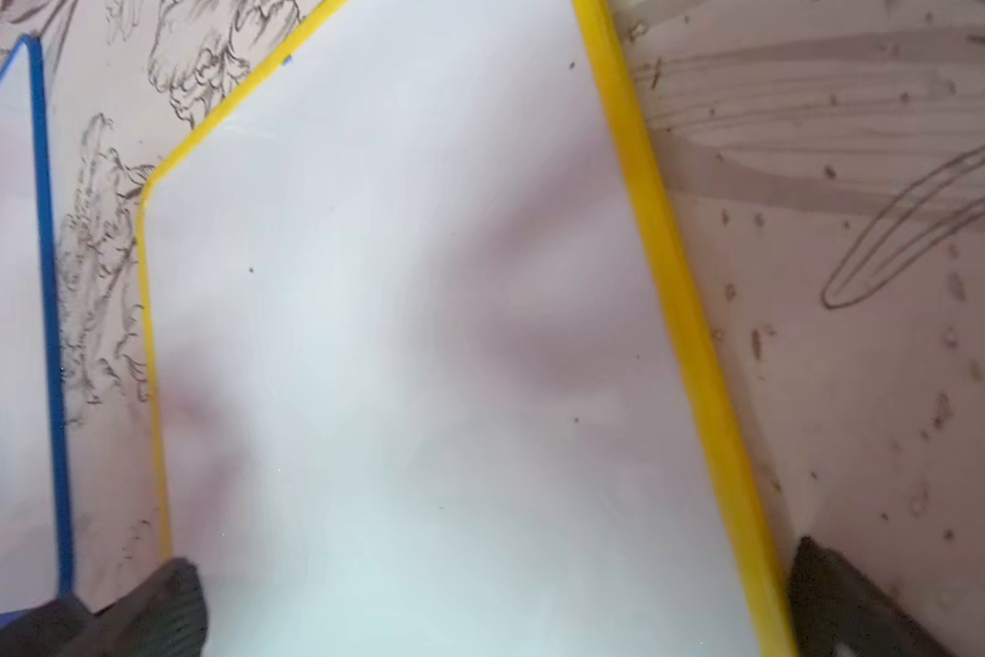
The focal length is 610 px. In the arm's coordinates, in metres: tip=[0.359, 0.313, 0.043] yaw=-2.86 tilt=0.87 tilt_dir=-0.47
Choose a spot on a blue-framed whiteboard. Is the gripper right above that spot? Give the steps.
Blue-framed whiteboard: pixel (4, 462)
Where the gripper would land: (603, 539)
Error right in the image ≈ -0.381 m
Error up in the image ≈ -0.045 m, after correcting for the viewing angle (in raw pixels, the point is above the landing spot)
Image right, in the arm's axes = (cos(yaw), sin(yaw)) = (cos(-2.86), sin(-2.86)) = (-0.961, -0.278)
Image up, in the arm's axes = (-sin(yaw), cos(yaw)) = (0.278, -0.961)
Move = error right × image right + error up × image up = -0.381 × (-0.961, -0.278) + (-0.045) × (0.278, -0.961) = (0.354, 0.149) m
New position = tip + move = (0.359, 0.313) + (0.354, 0.149) = (0.713, 0.462) m
Length of the move = √(0.354² + 0.149²) = 0.384 m
Lined up (within 0.02 m)? 0.384 ≥ 0.02, so no
